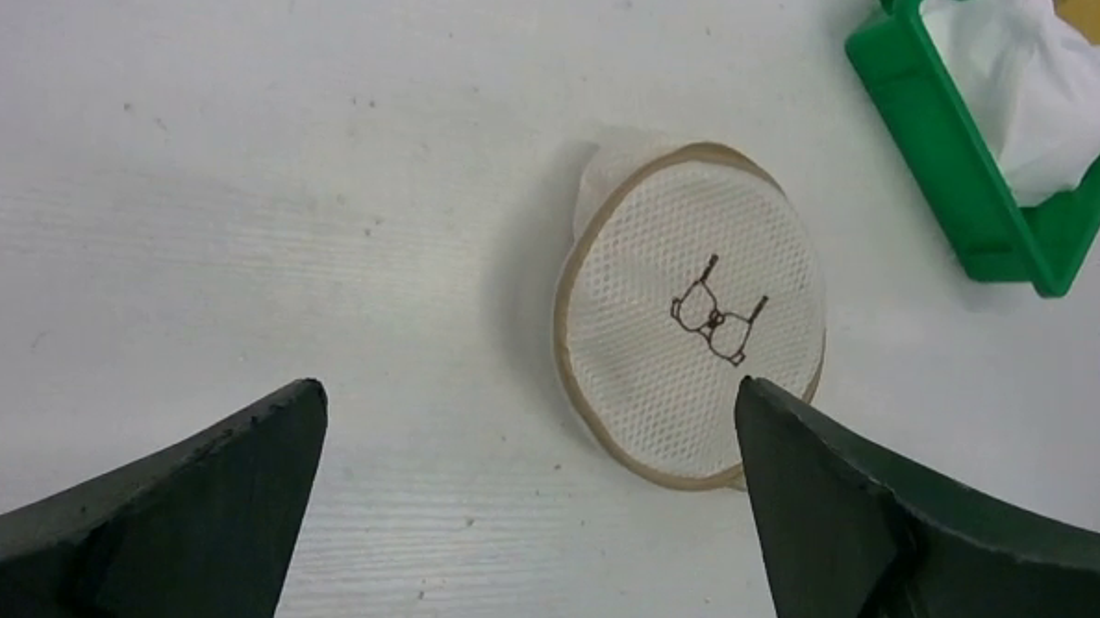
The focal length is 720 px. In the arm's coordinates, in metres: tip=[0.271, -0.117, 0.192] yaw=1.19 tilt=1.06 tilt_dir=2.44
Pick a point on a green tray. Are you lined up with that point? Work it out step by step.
Green tray: pixel (954, 119)
Where the gripper would land, going straight down: (343, 380)
Gap right in the picture ≈ 0.371 m
Gap up in the picture ≈ 0.168 m
Picture right, in the arm's axes = (cos(yaw), sin(yaw)) = (cos(1.19), sin(1.19)) = (0.372, 0.928)
Picture up, in the arm's axes = (-sin(yaw), cos(yaw)) = (-0.928, 0.372)
Move = gap right × picture right + gap up × picture up = 0.371 × (0.372, 0.928) + 0.168 × (-0.928, 0.372) = (-0.018, 0.407) m
New position = tip + move = (0.271, -0.117) + (-0.018, 0.407) = (0.253, 0.290) m
Distance to move = √((-0.018)² + 0.407²) = 0.407 m
Lined up (within 0.02 m)? 0.407 ≥ 0.02, so no
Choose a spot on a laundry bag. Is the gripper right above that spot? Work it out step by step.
Laundry bag: pixel (695, 315)
Where the gripper would land, going straight down: (343, 380)
Gap right in the picture ≈ 0.152 m
Gap up in the picture ≈ 0.031 m
Picture right, in the arm's axes = (cos(yaw), sin(yaw)) = (cos(1.19), sin(1.19)) = (0.372, 0.928)
Picture up, in the arm's axes = (-sin(yaw), cos(yaw)) = (-0.928, 0.372)
Move = gap right × picture right + gap up × picture up = 0.152 × (0.372, 0.928) + 0.031 × (-0.928, 0.372) = (0.028, 0.153) m
New position = tip + move = (0.271, -0.117) + (0.028, 0.153) = (0.299, 0.036) m
Distance to move = √(0.028² + 0.153²) = 0.156 m
Lined up (within 0.02 m)? 0.156 ≥ 0.02, so no
